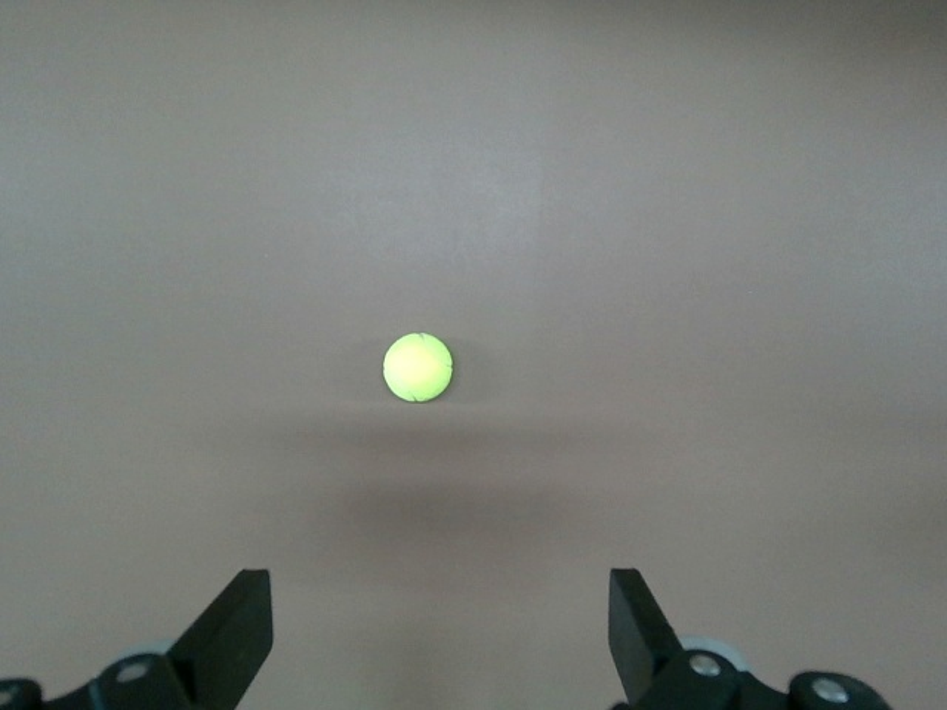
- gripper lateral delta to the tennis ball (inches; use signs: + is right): -1.8
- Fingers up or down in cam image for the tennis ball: up
